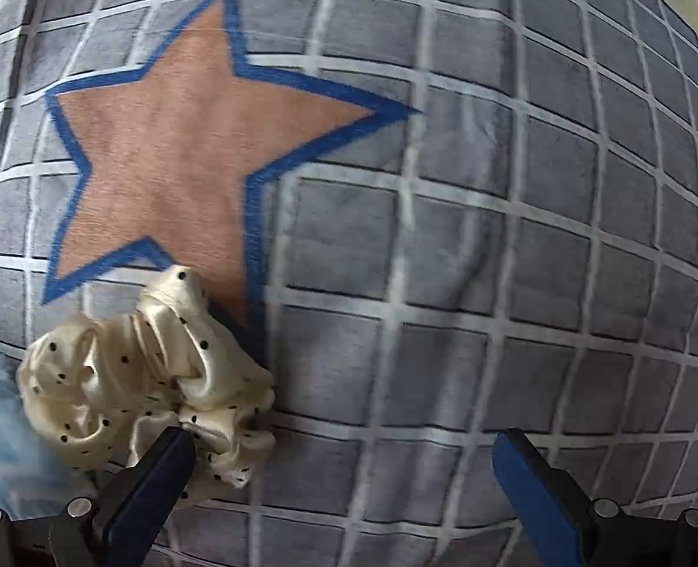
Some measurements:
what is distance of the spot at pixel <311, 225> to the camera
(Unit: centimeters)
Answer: Approx. 11.5 cm
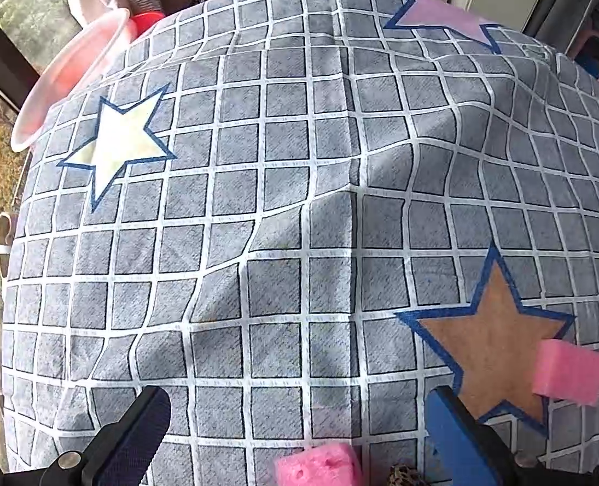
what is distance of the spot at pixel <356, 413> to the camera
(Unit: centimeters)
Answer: Approx. 19.1 cm
